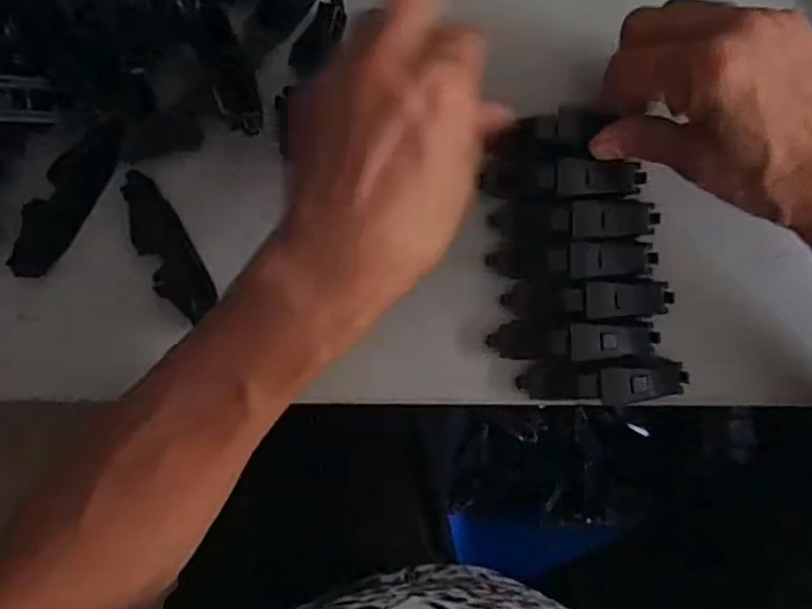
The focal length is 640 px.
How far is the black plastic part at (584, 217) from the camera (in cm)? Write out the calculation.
Edge pixels: (489, 219), (659, 219)
Physical size ~ 8.4 cm
Size in the image = 659 - 489 = 170 px
Depth = focal length * physical size / size in the image = 640 * 8.4 / 170 = 31.6 cm
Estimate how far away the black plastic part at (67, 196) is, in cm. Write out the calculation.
Edge pixels: (114, 121), (17, 277)
Physical size ~ 8.7 cm
Size in the image = sqrt((114 - 17)**2 + (277 - 121)**2) = 184 px
Depth = focal length * physical size / size in the image = 640 * 8.7 / 184 = 30.3 cm
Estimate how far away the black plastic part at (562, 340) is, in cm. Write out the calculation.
Edge pixels: (486, 342), (658, 342)
Physical size ~ 8.2 cm
Size in the image = 658 - 486 = 172 px
Depth = focal length * physical size / size in the image = 640 * 8.2 / 172 = 30.5 cm
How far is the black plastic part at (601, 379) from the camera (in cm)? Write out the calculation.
Edge pixels: (515, 386), (688, 378)
Physical size ~ 8.4 cm
Size in the image = sqrt((688 - 515)**2 + (386 - 378)**2) = 173 px
Depth = focal length * physical size / size in the image = 640 * 8.4 / 173 = 31.1 cm
